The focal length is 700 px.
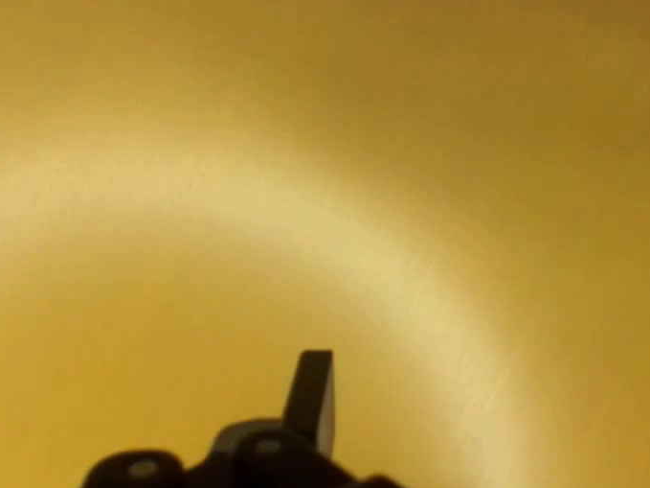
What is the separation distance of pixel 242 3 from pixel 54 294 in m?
0.289

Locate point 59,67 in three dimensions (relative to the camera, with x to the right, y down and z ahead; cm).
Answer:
(-20.6, -13.8, 58.3)

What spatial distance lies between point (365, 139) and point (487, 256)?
146mm

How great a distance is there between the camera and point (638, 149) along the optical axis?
579 mm

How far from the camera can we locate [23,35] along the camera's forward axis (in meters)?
0.580

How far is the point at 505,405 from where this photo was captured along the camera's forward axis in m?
0.624

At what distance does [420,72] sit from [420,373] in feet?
0.854

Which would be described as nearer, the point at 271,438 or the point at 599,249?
the point at 271,438

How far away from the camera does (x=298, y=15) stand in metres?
0.570

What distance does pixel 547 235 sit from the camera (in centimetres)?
59.5

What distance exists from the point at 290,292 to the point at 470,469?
23.7 centimetres

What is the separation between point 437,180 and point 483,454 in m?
0.259

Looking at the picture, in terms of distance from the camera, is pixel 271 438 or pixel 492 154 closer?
pixel 271 438

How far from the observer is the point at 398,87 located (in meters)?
0.577

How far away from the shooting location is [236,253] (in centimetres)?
60.7

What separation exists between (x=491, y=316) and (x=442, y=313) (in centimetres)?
4.4

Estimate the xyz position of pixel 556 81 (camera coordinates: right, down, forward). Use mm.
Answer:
(191, -134, 571)

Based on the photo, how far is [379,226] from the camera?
0.599 meters

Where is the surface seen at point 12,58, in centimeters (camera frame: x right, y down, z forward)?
(-24.1, -14.3, 58.3)

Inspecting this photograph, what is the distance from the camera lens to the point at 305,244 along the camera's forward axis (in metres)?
0.604

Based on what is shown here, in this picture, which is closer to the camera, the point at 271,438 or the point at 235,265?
the point at 271,438
